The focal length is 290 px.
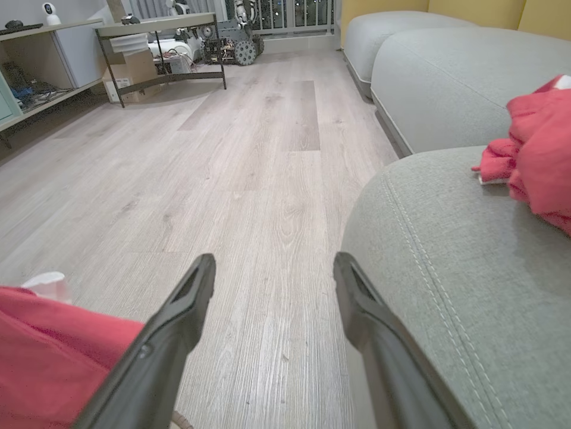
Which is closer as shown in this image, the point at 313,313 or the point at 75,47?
the point at 313,313

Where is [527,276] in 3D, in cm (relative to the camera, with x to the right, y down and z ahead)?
(17.8, 4.5, 22.4)

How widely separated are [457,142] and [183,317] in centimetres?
70.6

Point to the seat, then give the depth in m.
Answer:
(486, 285), 0.228 m

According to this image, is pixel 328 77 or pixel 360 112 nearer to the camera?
pixel 360 112

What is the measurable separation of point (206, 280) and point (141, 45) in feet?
8.017

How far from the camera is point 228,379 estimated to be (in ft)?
1.720

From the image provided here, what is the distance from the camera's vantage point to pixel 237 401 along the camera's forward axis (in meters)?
0.495

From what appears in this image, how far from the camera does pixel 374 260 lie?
319mm

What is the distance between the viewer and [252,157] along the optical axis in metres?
1.250

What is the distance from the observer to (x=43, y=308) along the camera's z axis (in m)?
0.220

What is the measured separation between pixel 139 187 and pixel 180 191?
0.182 m

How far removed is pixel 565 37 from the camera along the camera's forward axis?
1.073 meters

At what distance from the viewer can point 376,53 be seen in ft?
5.047

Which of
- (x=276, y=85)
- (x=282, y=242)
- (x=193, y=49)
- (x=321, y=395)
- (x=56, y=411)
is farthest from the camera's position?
(x=193, y=49)

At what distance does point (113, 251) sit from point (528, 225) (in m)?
0.887

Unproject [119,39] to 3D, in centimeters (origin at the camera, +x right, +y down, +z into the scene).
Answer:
(-111.0, -117.6, 192.1)

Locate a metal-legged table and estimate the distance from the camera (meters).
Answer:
[165, 25], 1.760 meters

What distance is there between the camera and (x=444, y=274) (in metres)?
0.249
